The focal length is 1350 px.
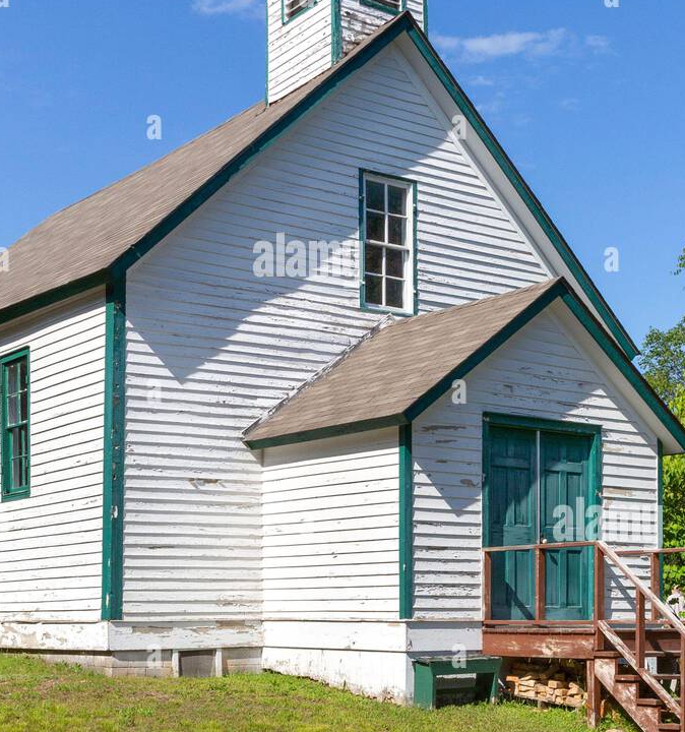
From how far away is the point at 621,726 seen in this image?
13.8 m

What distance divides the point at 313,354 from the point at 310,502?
243 cm

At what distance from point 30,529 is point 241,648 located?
3141mm

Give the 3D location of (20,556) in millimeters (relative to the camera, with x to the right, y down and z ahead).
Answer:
(-4151, 2454, 17381)

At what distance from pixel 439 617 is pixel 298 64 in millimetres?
8884

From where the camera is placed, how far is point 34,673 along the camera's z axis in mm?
14717

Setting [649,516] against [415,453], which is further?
[649,516]

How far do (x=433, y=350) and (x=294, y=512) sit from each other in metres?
2.59

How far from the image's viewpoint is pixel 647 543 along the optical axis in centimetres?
1750

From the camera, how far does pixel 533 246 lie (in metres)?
20.7

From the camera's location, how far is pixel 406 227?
62.3 feet

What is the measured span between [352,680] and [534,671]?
2.03 meters

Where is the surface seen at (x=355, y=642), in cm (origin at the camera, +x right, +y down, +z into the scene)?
(14, 308, 1520)

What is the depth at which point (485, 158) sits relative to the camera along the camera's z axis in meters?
19.9

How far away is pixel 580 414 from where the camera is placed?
16.7m

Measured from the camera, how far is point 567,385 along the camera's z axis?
1652 centimetres

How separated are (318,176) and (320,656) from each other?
631 cm

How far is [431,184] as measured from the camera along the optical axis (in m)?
19.2

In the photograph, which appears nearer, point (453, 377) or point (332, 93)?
point (453, 377)

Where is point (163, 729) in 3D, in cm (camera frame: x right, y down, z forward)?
(-159, 322, 1205)
